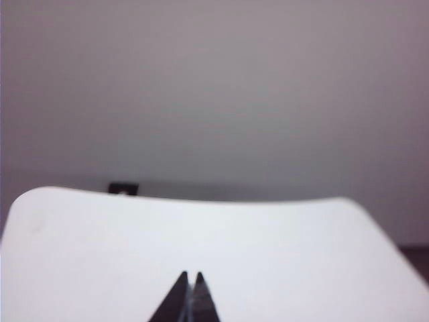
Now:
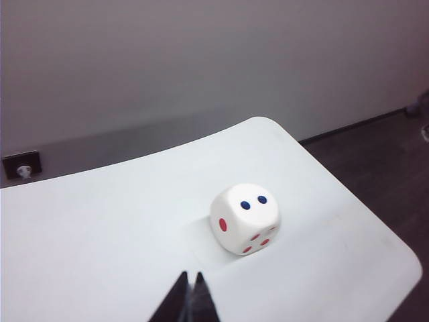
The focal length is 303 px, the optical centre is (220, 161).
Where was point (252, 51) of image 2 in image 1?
[346, 142]
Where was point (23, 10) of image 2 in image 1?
[170, 71]
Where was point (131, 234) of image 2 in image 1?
[205, 267]
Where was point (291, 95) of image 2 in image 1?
[380, 194]
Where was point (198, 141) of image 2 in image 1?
[280, 206]
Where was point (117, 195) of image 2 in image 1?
[201, 229]
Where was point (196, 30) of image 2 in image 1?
[298, 113]
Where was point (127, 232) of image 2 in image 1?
[202, 264]
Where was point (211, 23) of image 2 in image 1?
[313, 109]
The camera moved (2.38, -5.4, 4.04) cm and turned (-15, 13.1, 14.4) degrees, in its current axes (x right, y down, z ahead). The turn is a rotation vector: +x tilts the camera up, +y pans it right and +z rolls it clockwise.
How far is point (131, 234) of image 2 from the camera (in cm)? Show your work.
In image 1: (205, 267)
Lens distortion: small
Corrected for the turn = (205, 267) rotated by (15, -13.1, -14.4) degrees = (154, 195)
Disparity in y = 195 - 234 = -39 px
Pixels from centre = 195 - 161 = 34 px
Depth = (focal length × move down - pixels from centre × move ahead) / disparity = (303 × (-5.4) - 34 × 4.04) / (-39) = (-1636.2 - 137.36) / (-39) = -1773.56 / (-39) = 45.5 cm
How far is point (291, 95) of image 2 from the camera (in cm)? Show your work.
In image 1: (380, 194)
Lens distortion: small
Corrected for the turn = (380, 194) rotated by (15, -13.1, -14.4) degrees = (296, 85)
Disparity in y = 85 - 95 = -10 px
Pixels from centre = 85 - 161 = -76 px
Depth = (focal length × move down - pixels from centre × move ahead) / disparity = (303 × (-5.4) - (-76) × 4.04) / (-10) = (-1636.2 - (-307.04)) / (-10) = -1329.16 / (-10) = 132.9 cm
